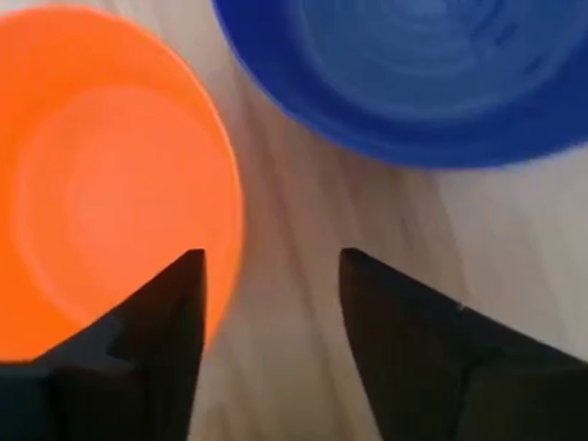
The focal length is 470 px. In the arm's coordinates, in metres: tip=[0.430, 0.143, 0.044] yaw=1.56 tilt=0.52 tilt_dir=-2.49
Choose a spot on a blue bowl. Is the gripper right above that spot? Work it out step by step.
Blue bowl: pixel (462, 46)
Spot straight below the gripper: (311, 258)
Error right in the picture ≈ 0.047 m
Error up in the picture ≈ 0.065 m
Picture right, in the arm's axes = (cos(yaw), sin(yaw)) = (cos(1.56), sin(1.56)) = (0.011, 1.000)
Picture up, in the arm's axes = (-sin(yaw), cos(yaw)) = (-1.000, 0.011)
Move = error right × picture right + error up × picture up = 0.047 × (0.011, 1.000) + 0.065 × (-1.000, 0.011) = (-0.064, 0.048) m
Goal = tip + move = (0.430, 0.143) + (-0.064, 0.048) = (0.366, 0.191) m
Length of the move = √((-0.064)² + 0.048²) = 0.080 m
Lined up (within 0.02 m)? 0.080 ≥ 0.02, so no
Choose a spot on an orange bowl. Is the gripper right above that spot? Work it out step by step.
Orange bowl: pixel (62, 175)
Spot straight below the gripper: (311, 258)
Error right in the picture ≈ -0.091 m
Error up in the picture ≈ 0.029 m
Picture right, in the arm's axes = (cos(yaw), sin(yaw)) = (cos(1.56), sin(1.56)) = (0.011, 1.000)
Picture up, in the arm's axes = (-sin(yaw), cos(yaw)) = (-1.000, 0.011)
Move = error right × picture right + error up × picture up = -0.091 × (0.011, 1.000) + 0.029 × (-1.000, 0.011) = (-0.030, -0.091) m
Goal = tip + move = (0.430, 0.143) + (-0.030, -0.091) = (0.400, 0.052) m
Length of the move = √((-0.030)² + (-0.091)²) = 0.096 m
Lined up (within 0.02 m)? 0.096 ≥ 0.02, so no
